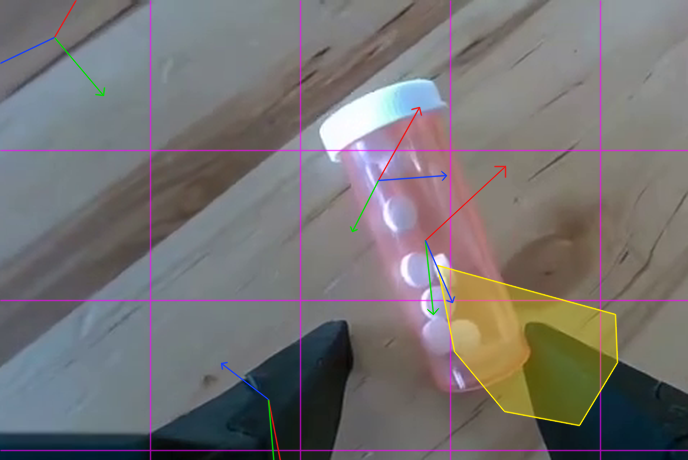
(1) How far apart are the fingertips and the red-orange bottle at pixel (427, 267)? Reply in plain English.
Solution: The gap is 0.9 inches.
